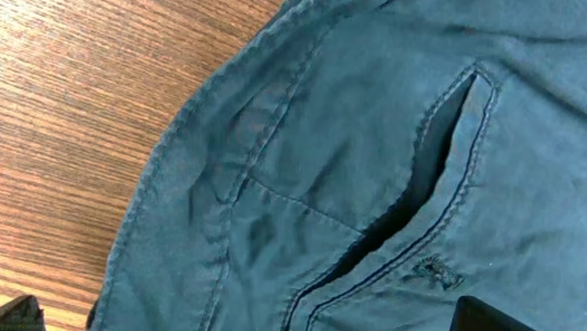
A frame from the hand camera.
[INFO] measured depth of the point at column 1, row 44 (centimetres): 11.6
[INFO] 3D distance between the point at column 303, row 319 and the point at column 583, row 14 (centimetres): 17.0
[INFO] the point at column 154, row 205 depth value (centimetres): 14.4
[INFO] measured depth of the point at column 22, row 251 (centimetres): 13.7
